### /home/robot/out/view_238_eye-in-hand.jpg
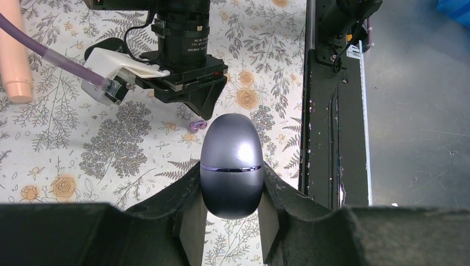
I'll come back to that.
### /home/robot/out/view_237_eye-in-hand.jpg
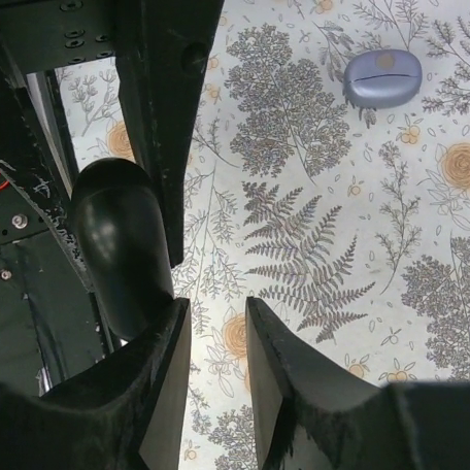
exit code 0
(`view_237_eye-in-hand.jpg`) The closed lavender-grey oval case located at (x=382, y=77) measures 6.3 cm across.
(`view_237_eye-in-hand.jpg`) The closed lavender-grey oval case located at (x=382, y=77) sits 37.0 cm from the camera.
